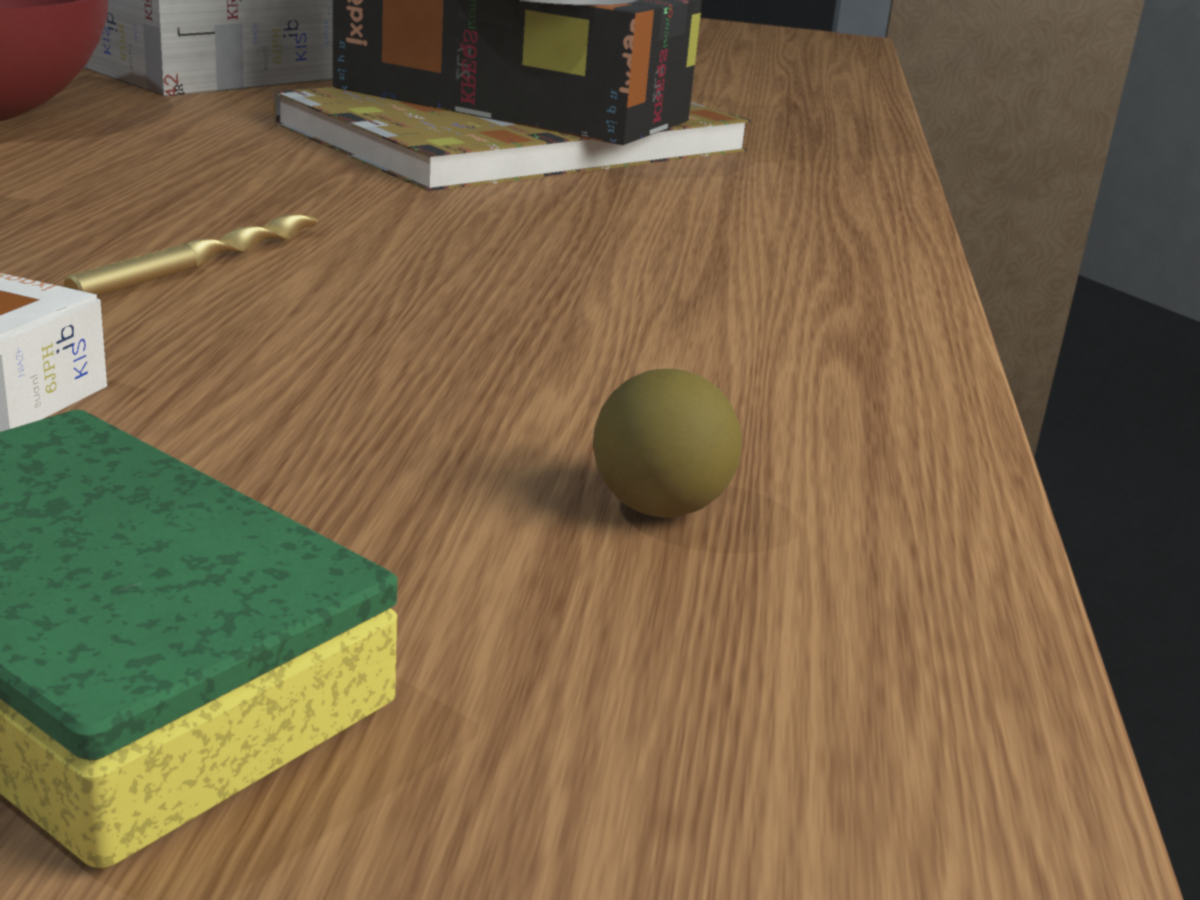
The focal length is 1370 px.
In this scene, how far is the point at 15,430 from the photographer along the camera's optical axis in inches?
10.09

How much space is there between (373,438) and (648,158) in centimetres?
30.6

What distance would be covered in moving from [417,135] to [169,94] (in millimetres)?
160

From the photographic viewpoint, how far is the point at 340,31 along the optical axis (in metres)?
0.600

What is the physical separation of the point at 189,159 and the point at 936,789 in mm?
417

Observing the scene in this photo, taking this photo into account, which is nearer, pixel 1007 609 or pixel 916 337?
pixel 1007 609

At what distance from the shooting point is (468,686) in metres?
0.239

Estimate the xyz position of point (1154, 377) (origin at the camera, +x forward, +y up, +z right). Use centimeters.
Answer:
(299.0, 15.8, 120.7)

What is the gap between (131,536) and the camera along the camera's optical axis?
22.5 cm

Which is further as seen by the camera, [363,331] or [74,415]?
[363,331]

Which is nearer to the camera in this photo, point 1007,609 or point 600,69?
point 1007,609

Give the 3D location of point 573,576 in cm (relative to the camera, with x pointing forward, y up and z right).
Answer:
(27.5, -2.5, -0.5)

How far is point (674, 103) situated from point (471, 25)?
92 mm

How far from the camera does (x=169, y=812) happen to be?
0.196 metres

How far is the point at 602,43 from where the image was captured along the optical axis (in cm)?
54.5

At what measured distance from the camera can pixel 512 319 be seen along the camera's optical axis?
40.5 centimetres

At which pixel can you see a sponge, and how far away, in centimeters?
(165,636), 20.0 centimeters

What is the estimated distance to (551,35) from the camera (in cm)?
55.4
